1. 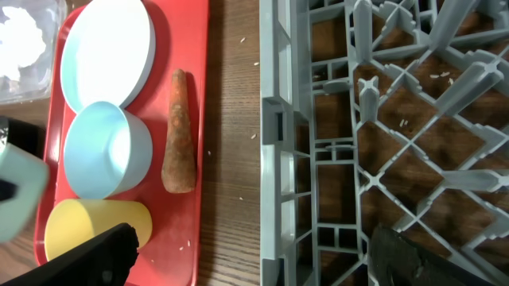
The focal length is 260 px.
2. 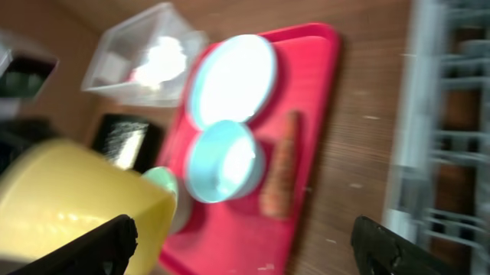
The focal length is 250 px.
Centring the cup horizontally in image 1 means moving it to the right.
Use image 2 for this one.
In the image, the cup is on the left.
